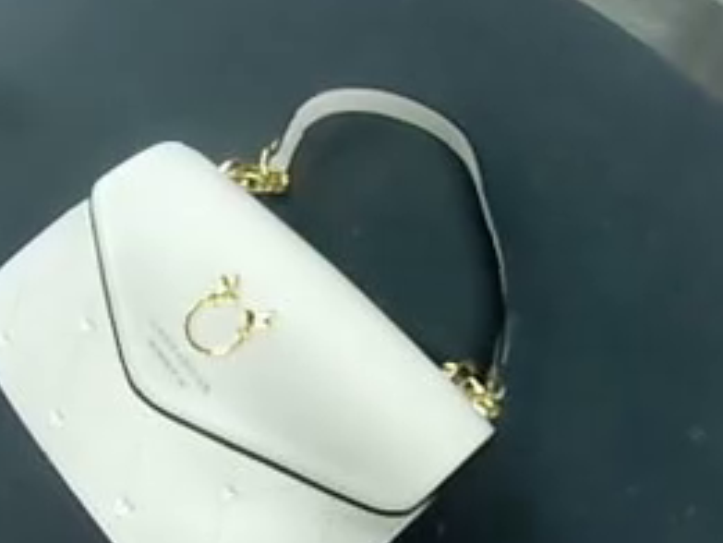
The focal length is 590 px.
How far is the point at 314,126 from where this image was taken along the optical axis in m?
0.319

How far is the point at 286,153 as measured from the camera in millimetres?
307

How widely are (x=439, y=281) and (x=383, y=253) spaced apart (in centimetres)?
3.0

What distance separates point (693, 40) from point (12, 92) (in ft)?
5.338

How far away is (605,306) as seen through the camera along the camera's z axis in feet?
0.886

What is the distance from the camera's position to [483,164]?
11.96 inches

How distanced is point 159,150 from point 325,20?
16.3 centimetres

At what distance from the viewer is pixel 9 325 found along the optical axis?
0.705ft

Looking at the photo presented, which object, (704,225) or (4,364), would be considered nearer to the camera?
(4,364)

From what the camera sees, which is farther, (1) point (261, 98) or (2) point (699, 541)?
(1) point (261, 98)

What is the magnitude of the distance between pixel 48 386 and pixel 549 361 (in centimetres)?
21.7

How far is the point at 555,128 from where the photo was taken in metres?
0.313

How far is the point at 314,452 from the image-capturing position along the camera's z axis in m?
0.187

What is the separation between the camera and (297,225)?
29.4cm

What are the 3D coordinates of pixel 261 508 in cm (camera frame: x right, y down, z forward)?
(-3.3, 7.9, 18.3)

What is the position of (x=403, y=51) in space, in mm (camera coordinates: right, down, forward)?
(27, -136, 340)

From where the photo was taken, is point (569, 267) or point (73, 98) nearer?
point (569, 267)

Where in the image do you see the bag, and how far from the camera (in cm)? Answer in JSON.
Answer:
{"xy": [231, 392], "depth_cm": 19.6}
